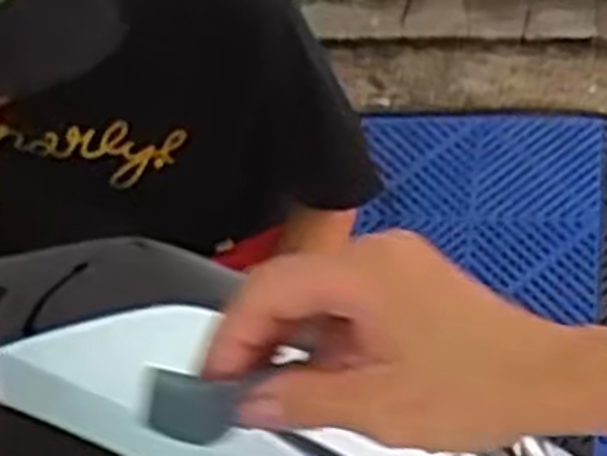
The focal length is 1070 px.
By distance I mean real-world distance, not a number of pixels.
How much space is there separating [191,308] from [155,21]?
564 mm

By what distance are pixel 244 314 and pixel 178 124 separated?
2.416 feet

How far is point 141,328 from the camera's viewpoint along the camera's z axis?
1.740ft

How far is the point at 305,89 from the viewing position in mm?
1110

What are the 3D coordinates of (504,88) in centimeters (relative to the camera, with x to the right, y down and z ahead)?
(31.8, -22.3, 170.9)

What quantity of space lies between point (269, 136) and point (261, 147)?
0.053 ft

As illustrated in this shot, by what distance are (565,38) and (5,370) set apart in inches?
53.62

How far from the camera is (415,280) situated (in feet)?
1.296

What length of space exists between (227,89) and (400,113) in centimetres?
67.7

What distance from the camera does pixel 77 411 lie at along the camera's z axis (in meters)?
0.507

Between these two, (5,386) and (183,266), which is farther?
(183,266)

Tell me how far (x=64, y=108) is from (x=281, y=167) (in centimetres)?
21.3

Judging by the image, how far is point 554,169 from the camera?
157.7cm

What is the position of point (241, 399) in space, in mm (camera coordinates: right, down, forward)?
(-23, 64, 409)

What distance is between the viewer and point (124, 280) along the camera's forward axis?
0.589 meters

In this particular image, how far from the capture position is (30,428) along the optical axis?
512 mm

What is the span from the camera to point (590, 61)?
66.36 inches

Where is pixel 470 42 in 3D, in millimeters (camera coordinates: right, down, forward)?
(271, -301, 1762)

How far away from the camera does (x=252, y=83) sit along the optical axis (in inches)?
43.28
